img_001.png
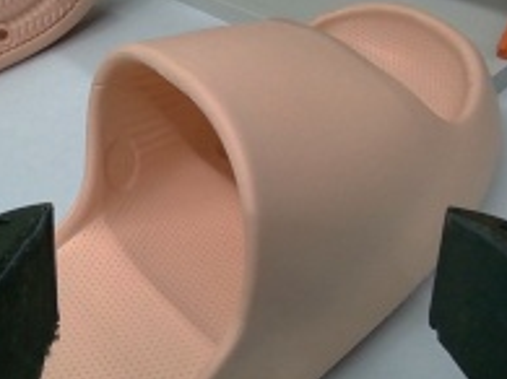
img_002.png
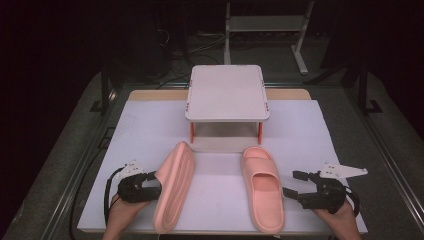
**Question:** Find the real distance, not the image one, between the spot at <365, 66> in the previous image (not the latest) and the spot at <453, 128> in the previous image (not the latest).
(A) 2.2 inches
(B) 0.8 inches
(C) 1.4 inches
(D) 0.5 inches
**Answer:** C

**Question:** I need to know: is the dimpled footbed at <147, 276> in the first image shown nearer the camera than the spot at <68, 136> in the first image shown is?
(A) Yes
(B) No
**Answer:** A

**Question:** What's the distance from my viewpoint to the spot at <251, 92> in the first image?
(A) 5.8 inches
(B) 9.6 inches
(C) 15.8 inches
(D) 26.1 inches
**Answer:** A

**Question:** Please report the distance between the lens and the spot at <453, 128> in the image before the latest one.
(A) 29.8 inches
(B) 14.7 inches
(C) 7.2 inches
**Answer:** C

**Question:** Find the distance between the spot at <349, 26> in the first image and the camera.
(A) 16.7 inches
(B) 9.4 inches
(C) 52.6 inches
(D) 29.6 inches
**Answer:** B

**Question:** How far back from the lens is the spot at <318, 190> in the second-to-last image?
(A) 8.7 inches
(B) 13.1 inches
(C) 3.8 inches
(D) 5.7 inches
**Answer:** D

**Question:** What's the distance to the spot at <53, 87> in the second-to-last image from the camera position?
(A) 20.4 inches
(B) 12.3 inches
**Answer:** B

